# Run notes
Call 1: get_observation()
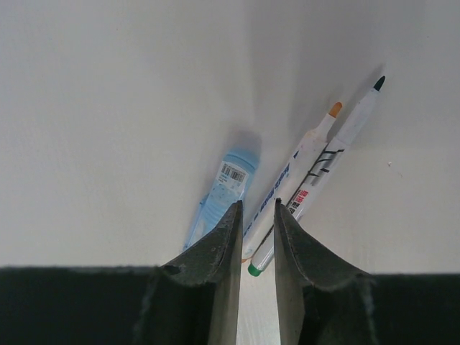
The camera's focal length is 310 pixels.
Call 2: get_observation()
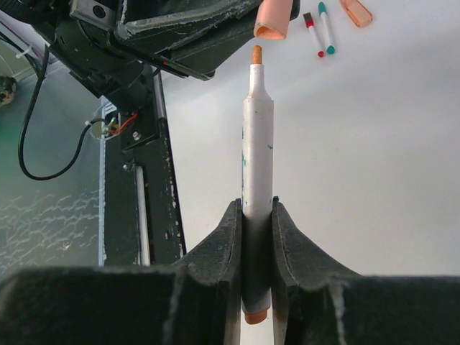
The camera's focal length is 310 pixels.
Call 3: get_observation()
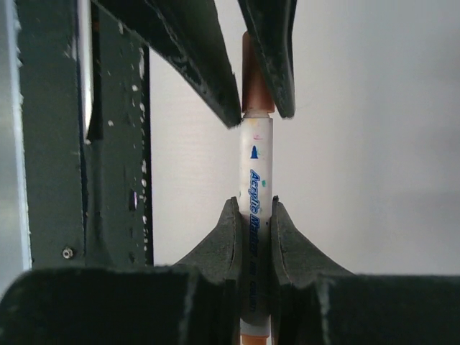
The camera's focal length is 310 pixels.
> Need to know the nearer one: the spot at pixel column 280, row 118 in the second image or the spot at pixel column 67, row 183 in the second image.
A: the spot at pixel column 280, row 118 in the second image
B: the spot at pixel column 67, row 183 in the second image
A
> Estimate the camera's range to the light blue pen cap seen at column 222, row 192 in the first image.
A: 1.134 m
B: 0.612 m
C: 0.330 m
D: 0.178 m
D
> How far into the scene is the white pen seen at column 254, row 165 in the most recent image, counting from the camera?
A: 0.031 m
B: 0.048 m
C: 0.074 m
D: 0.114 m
D
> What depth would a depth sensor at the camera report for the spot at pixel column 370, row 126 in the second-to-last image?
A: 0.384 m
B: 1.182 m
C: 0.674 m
A
